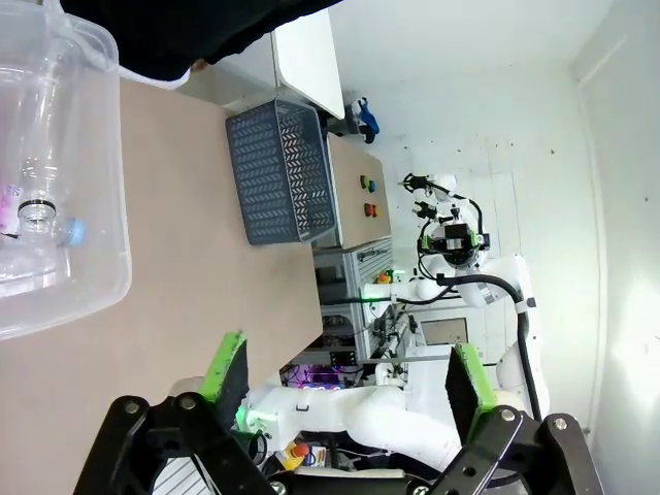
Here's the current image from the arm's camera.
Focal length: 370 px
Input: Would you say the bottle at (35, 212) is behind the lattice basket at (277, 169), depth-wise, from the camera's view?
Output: no
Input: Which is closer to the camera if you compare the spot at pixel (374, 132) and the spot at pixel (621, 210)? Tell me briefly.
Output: Closer: the spot at pixel (621, 210)
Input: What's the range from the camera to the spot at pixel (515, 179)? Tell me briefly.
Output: I'd say 292 cm.
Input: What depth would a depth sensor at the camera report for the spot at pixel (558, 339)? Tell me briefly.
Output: Roughly 288 cm.
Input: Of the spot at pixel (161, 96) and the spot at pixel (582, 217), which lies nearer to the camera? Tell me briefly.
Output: That's the spot at pixel (161, 96).
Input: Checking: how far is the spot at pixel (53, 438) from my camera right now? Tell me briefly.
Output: 32 cm.
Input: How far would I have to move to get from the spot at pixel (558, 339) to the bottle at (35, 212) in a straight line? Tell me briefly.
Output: Close to 360 cm.
